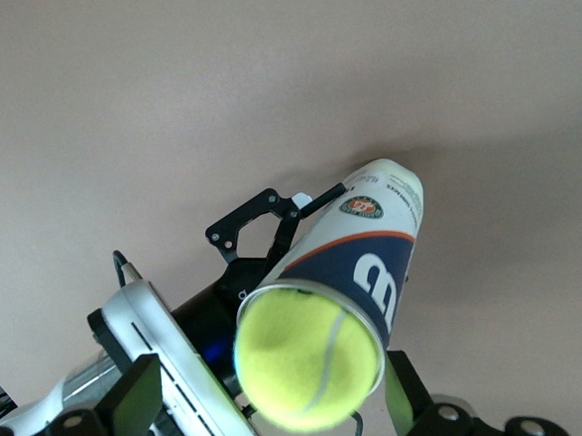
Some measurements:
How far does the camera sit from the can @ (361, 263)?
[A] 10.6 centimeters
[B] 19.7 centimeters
B
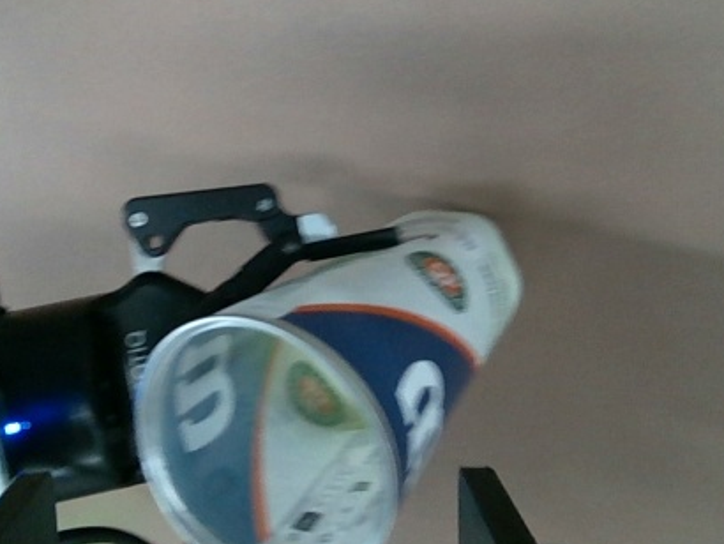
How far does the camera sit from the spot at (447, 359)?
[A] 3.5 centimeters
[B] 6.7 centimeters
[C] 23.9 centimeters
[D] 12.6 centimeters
C
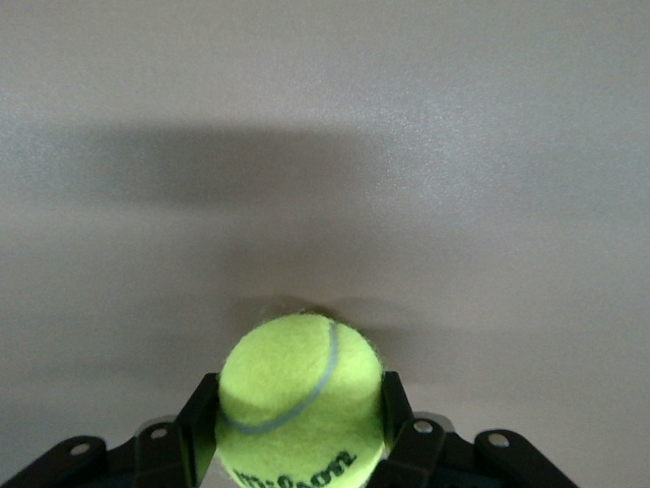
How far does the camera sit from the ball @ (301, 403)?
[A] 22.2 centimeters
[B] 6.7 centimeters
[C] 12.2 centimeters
C
